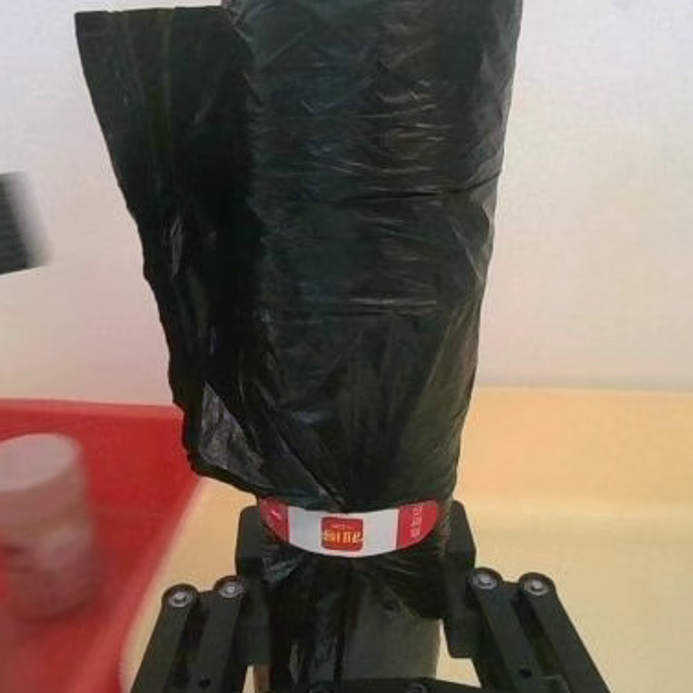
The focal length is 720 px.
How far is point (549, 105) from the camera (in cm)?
38.2
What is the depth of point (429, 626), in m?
0.154
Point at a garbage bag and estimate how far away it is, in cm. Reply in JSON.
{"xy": [305, 132], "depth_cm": 10.4}
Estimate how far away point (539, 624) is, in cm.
14.1
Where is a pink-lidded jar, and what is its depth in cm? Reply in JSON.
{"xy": [28, 481], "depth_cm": 33.2}
